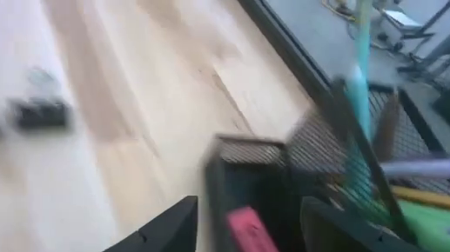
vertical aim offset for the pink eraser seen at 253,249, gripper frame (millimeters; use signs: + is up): -65
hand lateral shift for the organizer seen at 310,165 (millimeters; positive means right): 47
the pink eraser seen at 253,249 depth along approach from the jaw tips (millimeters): 55
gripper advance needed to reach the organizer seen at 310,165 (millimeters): 78
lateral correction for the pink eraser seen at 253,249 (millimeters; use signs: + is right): 9
